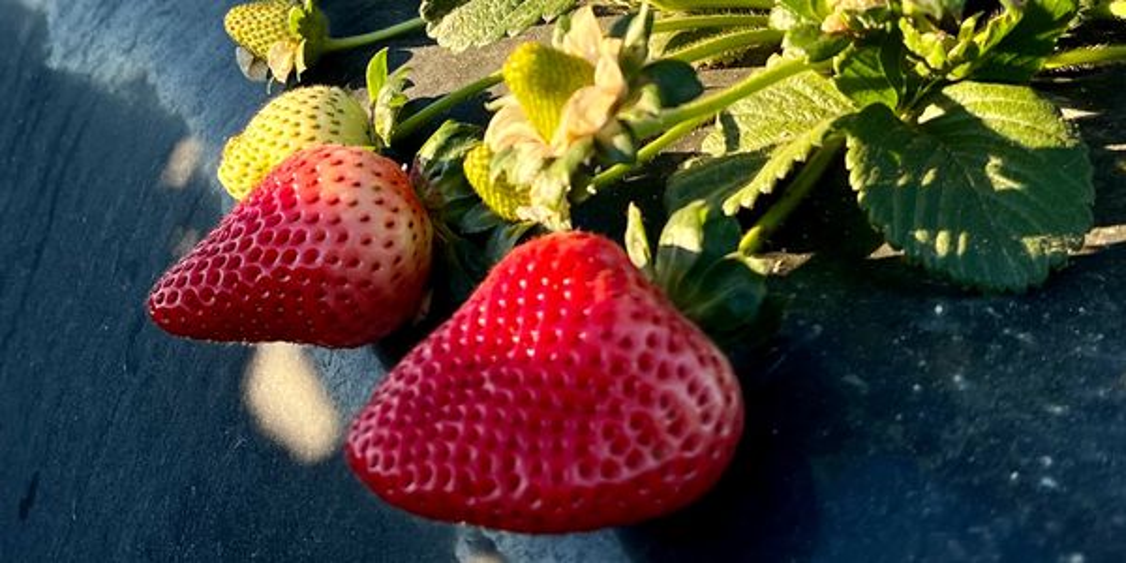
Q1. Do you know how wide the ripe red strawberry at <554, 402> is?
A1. 37 mm

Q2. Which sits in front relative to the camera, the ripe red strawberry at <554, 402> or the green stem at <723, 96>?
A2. the ripe red strawberry

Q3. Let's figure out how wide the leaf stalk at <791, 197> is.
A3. 3 mm

